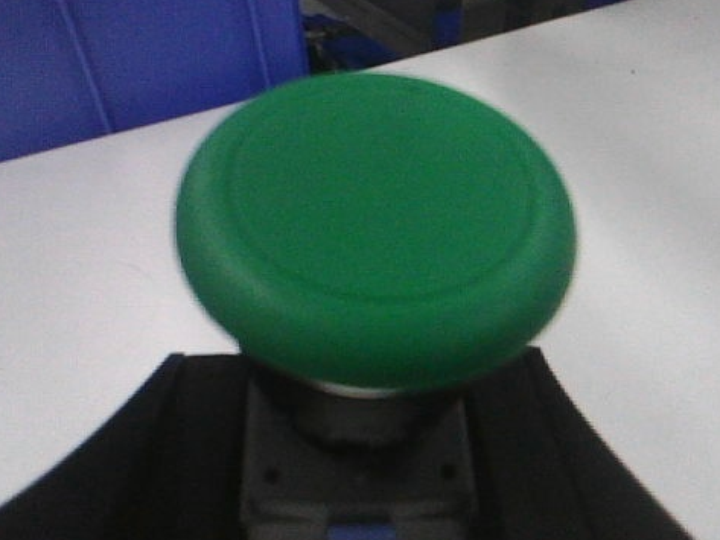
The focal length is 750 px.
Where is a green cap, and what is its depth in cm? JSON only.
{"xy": [373, 228], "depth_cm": 7.5}
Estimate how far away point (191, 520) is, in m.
0.084
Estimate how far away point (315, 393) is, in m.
0.078
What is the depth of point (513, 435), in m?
0.088
